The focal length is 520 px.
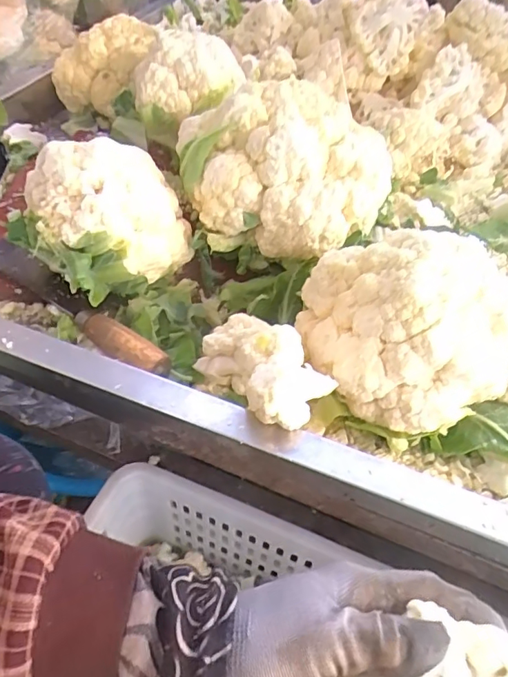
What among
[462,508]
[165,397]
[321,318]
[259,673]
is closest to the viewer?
[259,673]

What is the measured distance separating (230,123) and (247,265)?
0.136m

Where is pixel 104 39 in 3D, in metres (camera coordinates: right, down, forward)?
(-0.191, -0.383, 0.660)

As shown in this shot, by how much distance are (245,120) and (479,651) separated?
0.425 m

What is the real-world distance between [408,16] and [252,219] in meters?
0.434

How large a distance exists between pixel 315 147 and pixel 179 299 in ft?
0.651

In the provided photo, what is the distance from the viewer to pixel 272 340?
40.3 cm

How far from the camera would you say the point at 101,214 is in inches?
17.39

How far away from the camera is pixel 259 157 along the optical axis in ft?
1.496

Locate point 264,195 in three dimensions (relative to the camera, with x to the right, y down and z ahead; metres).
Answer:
(0.010, -0.130, 0.468)

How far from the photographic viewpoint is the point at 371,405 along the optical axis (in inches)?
16.30

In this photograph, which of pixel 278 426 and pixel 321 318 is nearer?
pixel 278 426

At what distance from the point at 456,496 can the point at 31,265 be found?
453mm

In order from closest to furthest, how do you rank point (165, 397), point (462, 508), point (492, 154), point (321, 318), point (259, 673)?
point (259, 673), point (462, 508), point (165, 397), point (321, 318), point (492, 154)

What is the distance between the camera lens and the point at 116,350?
0.452 m

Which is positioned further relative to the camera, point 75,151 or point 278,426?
point 75,151

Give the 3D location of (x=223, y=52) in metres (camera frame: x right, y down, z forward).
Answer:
(-0.034, -0.318, 0.572)

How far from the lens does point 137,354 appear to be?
0.447 meters

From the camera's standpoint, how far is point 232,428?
39.0cm

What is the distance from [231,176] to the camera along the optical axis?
1.537ft

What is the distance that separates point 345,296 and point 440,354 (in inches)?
3.48

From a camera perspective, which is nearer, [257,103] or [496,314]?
[496,314]

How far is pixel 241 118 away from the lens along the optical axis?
1.516ft
